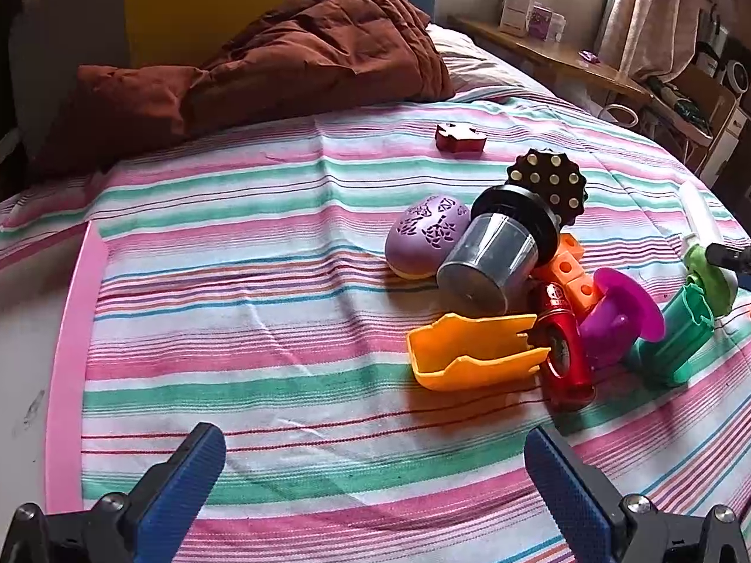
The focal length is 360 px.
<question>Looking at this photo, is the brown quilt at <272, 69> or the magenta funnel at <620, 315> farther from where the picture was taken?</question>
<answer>brown quilt</answer>
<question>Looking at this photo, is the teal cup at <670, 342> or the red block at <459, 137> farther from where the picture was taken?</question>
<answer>red block</answer>
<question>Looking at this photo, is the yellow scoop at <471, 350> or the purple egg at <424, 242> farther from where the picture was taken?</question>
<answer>purple egg</answer>
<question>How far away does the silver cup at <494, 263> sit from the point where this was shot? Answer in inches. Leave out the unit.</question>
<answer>6.6</answer>
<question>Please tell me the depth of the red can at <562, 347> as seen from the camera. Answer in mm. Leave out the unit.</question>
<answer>165</answer>
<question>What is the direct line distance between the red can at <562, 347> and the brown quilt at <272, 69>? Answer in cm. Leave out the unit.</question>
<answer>33.4</answer>
